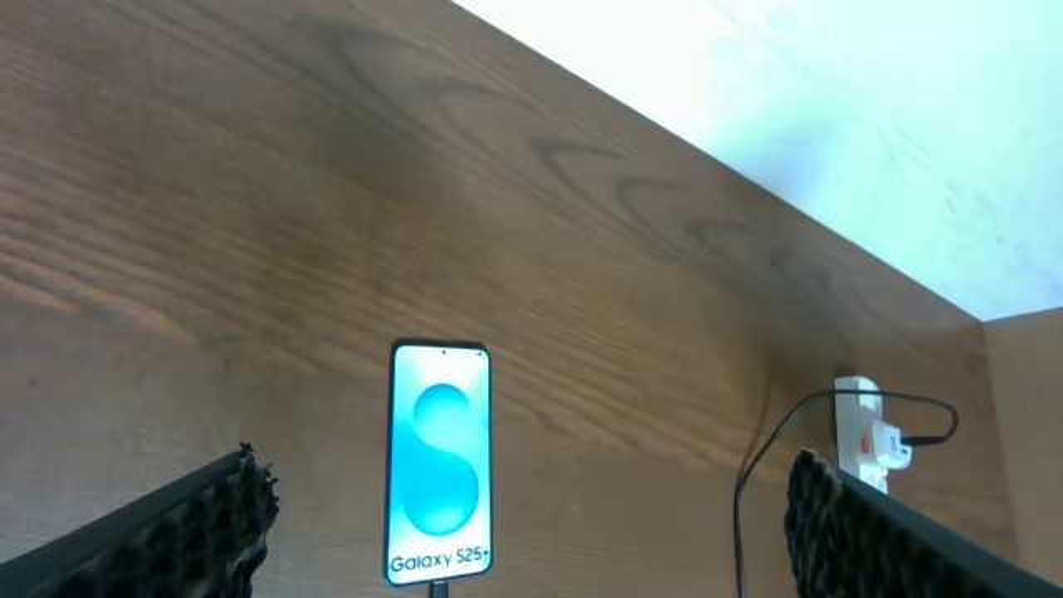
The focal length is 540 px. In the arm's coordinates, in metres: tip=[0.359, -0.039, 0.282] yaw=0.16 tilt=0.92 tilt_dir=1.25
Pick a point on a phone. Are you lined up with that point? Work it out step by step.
Phone: at (440, 490)
Going straight down, the gripper lands at: (286, 481)
Error right in the picture ≈ 0.098 m
Error up in the picture ≈ -0.006 m
Picture right, in the arm's axes = (cos(yaw), sin(yaw)) = (cos(0.16), sin(0.16)) = (0.987, 0.159)
Picture up, in the arm's axes = (-sin(yaw), cos(yaw)) = (-0.159, 0.987)
Move = error right × picture right + error up × picture up = 0.098 × (0.987, 0.159) + (-0.006) × (-0.159, 0.987) = (0.098, 0.010) m
Target = tip + move = (0.359, -0.039) + (0.098, 0.010) = (0.457, -0.029) m
Length of the move = √(0.098² + 0.010²) = 0.099 m
Lined up (within 0.02 m)? 0.099 ≥ 0.02, so no
